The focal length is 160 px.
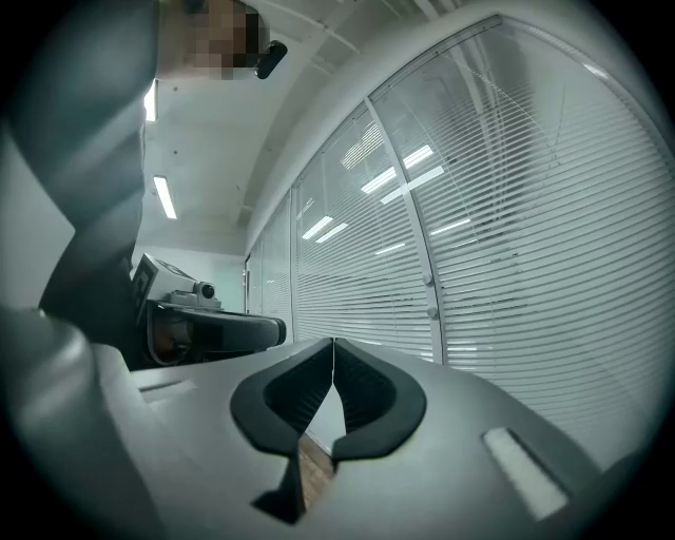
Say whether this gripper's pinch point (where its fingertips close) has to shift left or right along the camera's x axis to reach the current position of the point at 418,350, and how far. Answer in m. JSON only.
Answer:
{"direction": "right", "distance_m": 0.253}

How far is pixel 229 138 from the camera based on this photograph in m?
1.599

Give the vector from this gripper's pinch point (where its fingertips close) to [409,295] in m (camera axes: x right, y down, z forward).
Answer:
(0.234, 0.039, 0.365)

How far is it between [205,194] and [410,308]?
3729mm

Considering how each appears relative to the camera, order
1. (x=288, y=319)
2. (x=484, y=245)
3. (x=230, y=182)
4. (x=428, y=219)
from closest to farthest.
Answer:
1. (x=484, y=245)
2. (x=428, y=219)
3. (x=288, y=319)
4. (x=230, y=182)

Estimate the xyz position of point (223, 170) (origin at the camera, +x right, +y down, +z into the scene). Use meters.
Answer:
(-1.887, -1.589, 2.041)

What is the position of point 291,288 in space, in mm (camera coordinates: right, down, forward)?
(-336, 159, 1126)

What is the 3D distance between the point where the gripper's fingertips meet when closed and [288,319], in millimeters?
1108

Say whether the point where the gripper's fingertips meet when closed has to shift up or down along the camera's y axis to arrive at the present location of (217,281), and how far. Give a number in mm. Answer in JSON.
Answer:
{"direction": "down", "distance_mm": 254}

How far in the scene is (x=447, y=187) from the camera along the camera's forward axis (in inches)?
15.84

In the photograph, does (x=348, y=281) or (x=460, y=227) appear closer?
(x=460, y=227)

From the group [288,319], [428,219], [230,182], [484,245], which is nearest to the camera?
[484,245]

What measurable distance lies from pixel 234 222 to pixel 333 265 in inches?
143.22

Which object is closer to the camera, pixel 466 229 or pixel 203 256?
pixel 466 229

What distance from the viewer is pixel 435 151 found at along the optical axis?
42.2cm

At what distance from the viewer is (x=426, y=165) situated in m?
0.451

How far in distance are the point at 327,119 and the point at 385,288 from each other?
4.340 ft

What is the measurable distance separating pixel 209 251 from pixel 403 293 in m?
3.949

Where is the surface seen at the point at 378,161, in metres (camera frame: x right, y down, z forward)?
(0.175, -0.454, 0.604)

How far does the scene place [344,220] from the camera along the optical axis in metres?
0.743

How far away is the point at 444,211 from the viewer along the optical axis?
415 mm

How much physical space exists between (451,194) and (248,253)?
10.930 ft

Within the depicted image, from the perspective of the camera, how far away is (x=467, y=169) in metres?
0.348

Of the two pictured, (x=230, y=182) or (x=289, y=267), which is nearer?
(x=289, y=267)

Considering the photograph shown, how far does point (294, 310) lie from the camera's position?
106.7 cm

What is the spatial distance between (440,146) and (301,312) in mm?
1097

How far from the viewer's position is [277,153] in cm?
198.9
